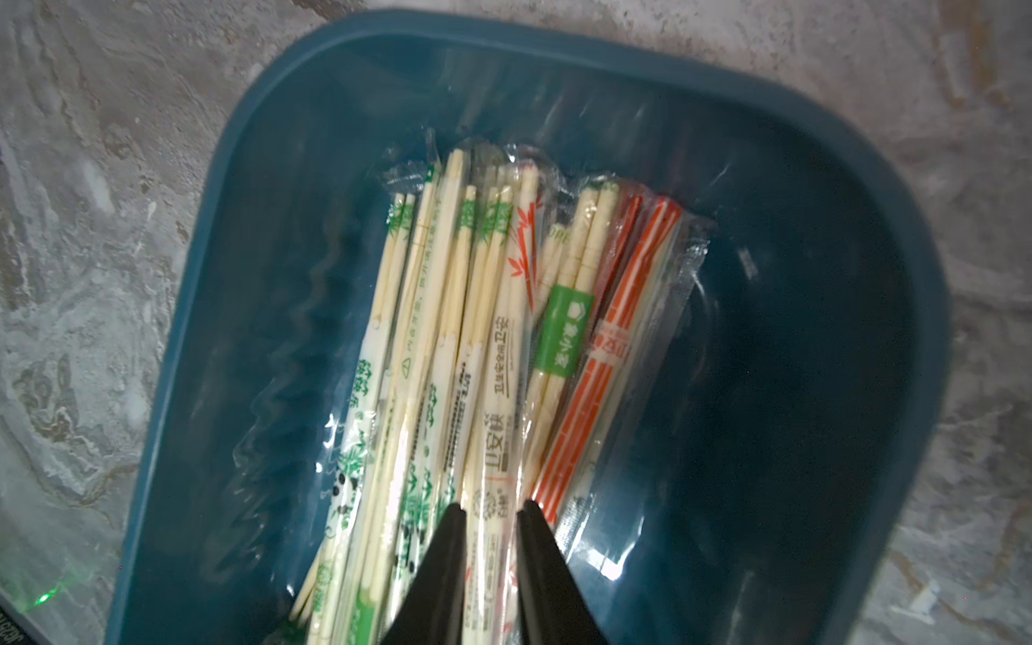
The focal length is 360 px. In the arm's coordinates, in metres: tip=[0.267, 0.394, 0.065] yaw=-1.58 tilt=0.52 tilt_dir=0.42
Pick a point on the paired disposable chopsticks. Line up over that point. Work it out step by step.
Paired disposable chopsticks: at (500, 390)
Where the gripper would land: (517, 480)
Offset right in the picture ≈ -0.005 m
Offset up in the picture ≈ 0.028 m
Picture right, in the arm's axes = (cos(yaw), sin(yaw)) = (cos(-1.58), sin(-1.58)) = (-0.009, -1.000)
Picture up, in the arm's axes = (-sin(yaw), cos(yaw)) = (1.000, -0.009)
Move = offset right × picture right + offset up × picture up = -0.005 × (-0.009, -1.000) + 0.028 × (1.000, -0.009) = (0.028, 0.005) m
Target = tip + move = (0.267, 0.394) + (0.028, 0.005) = (0.295, 0.399) m
Distance to move = √(0.028² + 0.005²) = 0.028 m
Already lined up (within 0.02 m)? 0.028 ≥ 0.02, so no
